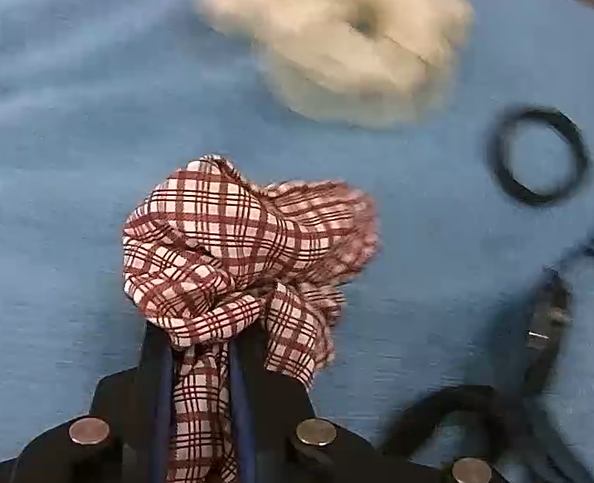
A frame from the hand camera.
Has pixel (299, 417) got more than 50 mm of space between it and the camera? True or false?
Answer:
True.
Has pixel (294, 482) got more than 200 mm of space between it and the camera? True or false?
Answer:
False.
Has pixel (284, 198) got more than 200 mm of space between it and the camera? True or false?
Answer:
False.
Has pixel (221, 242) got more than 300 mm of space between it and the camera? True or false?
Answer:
False.
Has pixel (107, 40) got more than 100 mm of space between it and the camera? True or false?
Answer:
True.
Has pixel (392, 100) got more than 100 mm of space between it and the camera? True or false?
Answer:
True.
